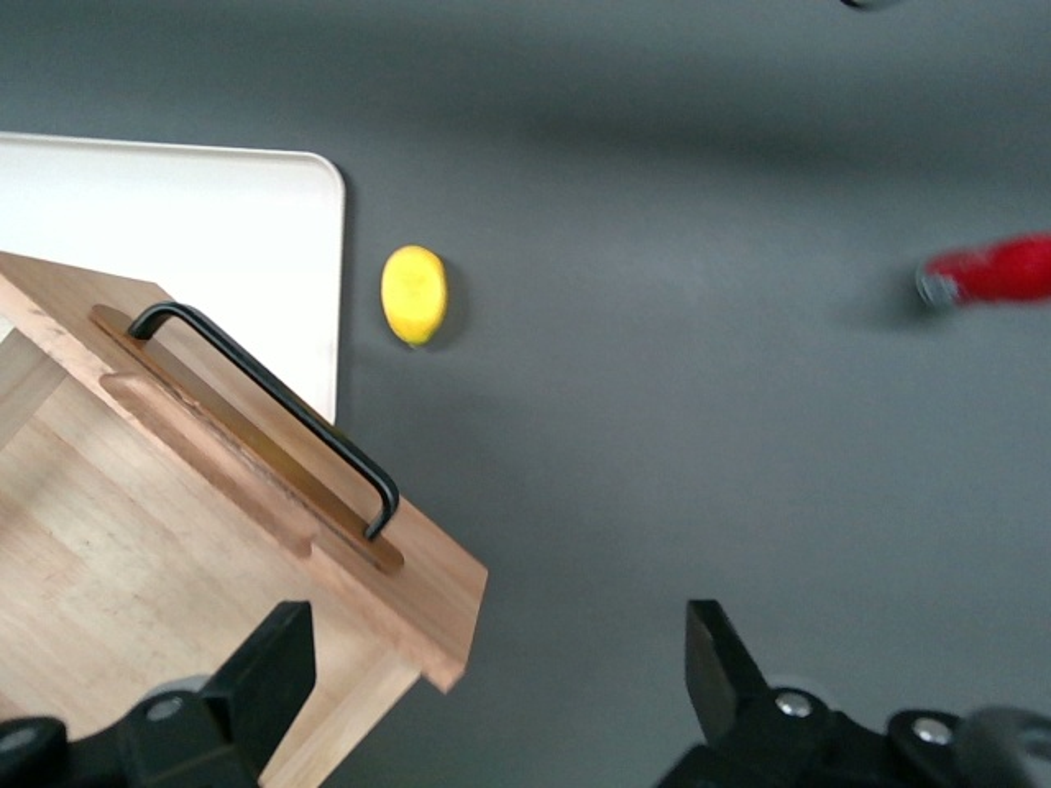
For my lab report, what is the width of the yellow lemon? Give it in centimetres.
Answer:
The physical width of the yellow lemon comes out to 5 cm.
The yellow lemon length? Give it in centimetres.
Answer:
The object referred to as the yellow lemon is roughly 8 cm long.
